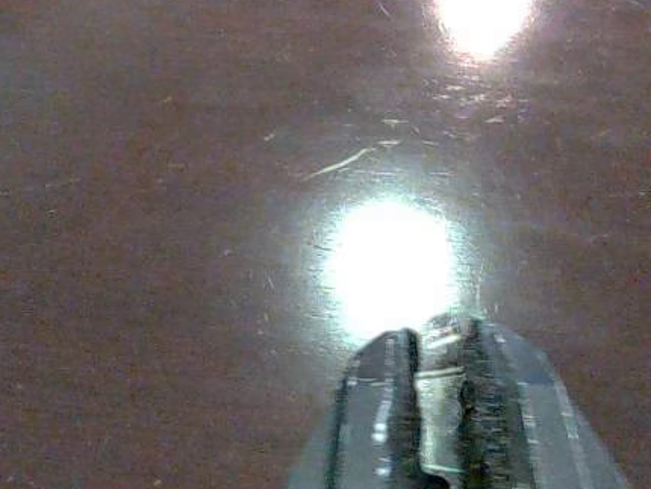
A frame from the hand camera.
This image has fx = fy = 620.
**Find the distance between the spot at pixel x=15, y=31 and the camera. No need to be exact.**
0.18 m

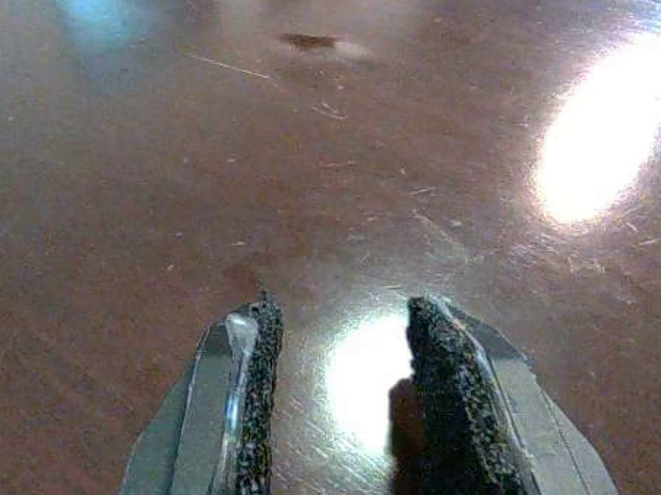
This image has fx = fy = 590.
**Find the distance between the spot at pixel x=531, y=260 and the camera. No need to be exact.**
0.14 m

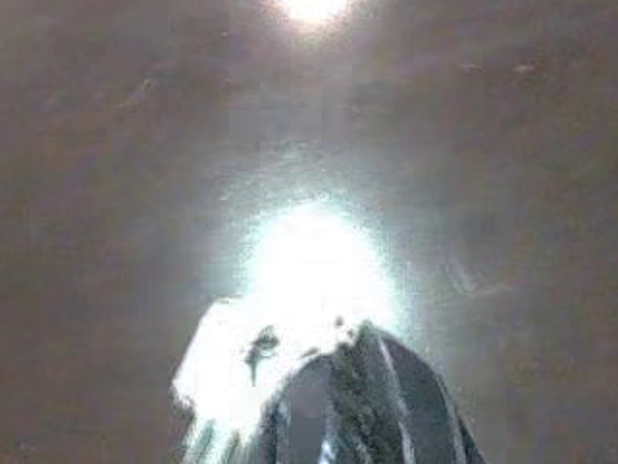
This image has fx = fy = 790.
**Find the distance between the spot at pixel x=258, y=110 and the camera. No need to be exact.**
0.16 m

